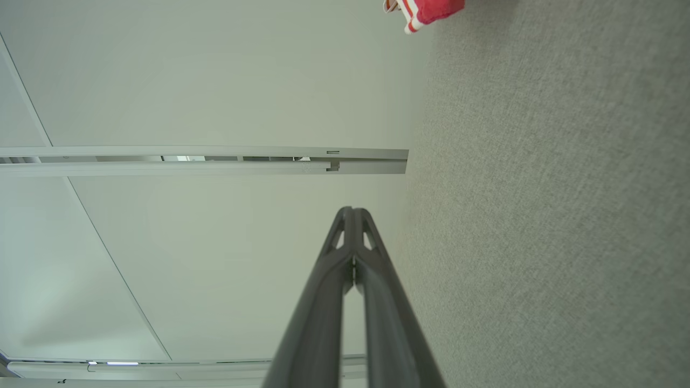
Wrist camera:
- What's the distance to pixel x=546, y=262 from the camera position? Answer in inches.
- Maybe 5.9 in.
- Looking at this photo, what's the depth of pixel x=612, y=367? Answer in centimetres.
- Roughly 11.5 cm from the viewpoint.
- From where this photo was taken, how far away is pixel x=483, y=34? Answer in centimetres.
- Close to 20.4 cm.
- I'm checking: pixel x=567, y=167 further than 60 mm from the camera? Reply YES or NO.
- YES
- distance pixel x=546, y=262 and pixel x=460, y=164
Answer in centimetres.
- Best guess: 11.1 cm.
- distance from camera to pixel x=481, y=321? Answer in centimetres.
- Around 20.9 cm.
